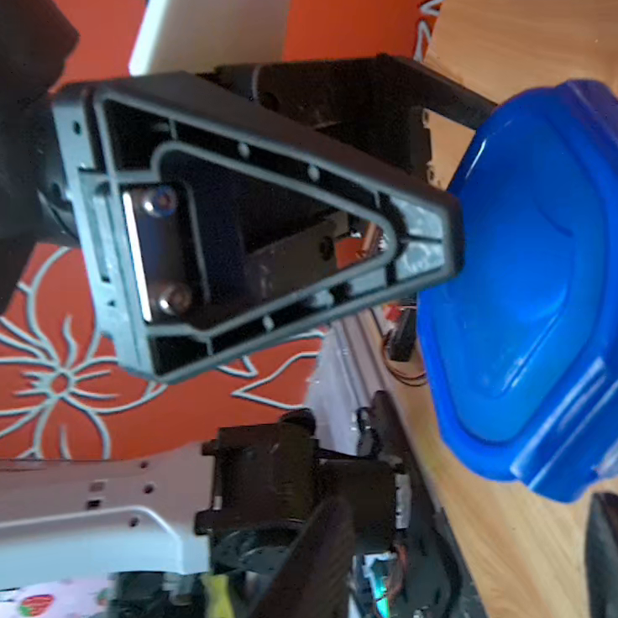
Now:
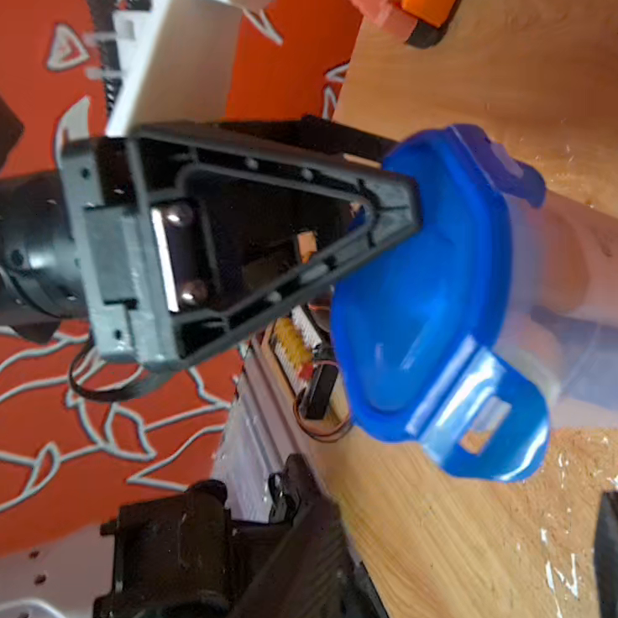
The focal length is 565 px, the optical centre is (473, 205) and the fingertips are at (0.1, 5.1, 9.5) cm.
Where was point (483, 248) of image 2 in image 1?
[617, 242]
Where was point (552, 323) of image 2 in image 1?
out of view
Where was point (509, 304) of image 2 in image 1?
out of view
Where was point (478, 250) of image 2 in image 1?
[610, 245]
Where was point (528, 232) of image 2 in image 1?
out of view
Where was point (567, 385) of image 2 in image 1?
out of view
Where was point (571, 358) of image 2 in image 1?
out of view
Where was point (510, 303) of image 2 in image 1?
out of view
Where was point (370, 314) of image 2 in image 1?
[466, 314]
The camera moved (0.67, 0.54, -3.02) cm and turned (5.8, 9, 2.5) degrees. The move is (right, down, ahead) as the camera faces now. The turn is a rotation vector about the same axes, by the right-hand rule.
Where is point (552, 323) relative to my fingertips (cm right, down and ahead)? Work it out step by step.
In image 1: out of view, so can't triangulate
Depth by eye ~ 14.9 cm
Right of the camera ~ 2.1 cm
Down from the camera ~ 2.9 cm
From the fingertips = (right, down, depth) - fingertips = (2.1, 2.9, 14.9) - (0.1, 5.1, 9.5) = (2.0, -2.2, 5.4) cm
Between the fingers? no
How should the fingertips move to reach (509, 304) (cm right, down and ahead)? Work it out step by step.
In image 1: out of view, so can't triangulate
Depth by eye ~ 13.6 cm
Right of the camera ~ 0.9 cm
Down from the camera ~ 2.2 cm
From the fingertips = (right, down, depth) - fingertips = (0.9, 2.2, 13.6) - (0.1, 5.1, 9.5) = (0.8, -2.9, 4.1) cm
Between the fingers? no
